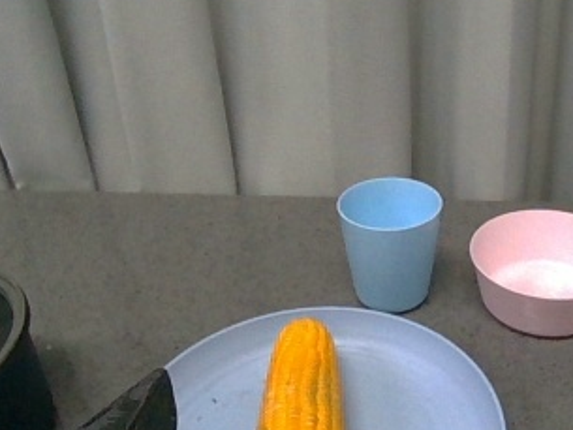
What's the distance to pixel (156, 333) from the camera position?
57.9 centimetres
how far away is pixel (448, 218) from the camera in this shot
68.4 centimetres
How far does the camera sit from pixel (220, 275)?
63.7 centimetres
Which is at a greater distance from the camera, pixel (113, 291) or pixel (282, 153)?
Pixel (282, 153)
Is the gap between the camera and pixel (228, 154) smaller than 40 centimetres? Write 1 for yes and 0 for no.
0
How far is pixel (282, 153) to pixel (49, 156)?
22.8 centimetres
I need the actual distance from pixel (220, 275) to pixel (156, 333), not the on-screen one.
8.1 centimetres
